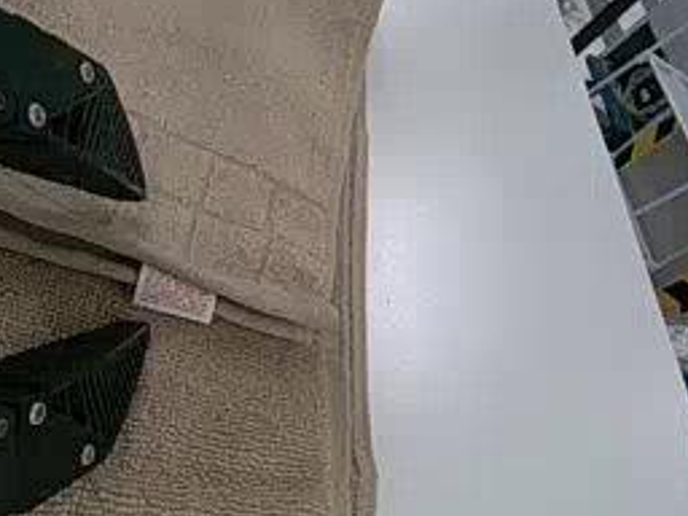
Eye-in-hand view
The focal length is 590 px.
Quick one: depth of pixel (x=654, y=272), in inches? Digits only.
84
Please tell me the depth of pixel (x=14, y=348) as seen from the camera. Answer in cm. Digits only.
18
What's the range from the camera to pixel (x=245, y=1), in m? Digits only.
0.32
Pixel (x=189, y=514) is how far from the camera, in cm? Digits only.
19
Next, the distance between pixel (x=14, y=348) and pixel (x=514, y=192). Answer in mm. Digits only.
310
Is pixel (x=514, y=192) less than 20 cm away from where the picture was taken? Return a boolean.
false
